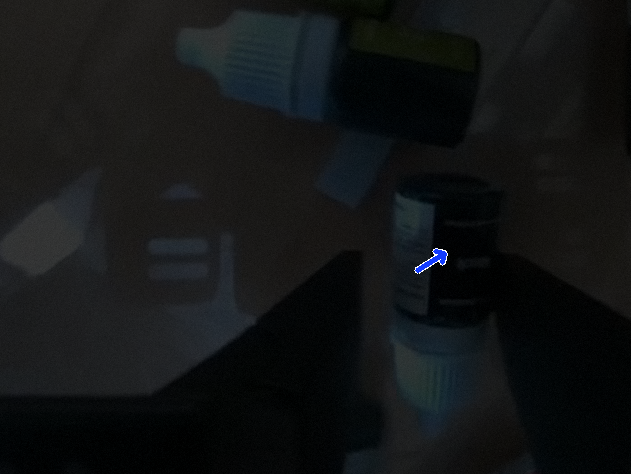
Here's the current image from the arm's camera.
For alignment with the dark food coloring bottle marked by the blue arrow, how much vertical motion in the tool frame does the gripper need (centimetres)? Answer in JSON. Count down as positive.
{"down_cm": -1.3}
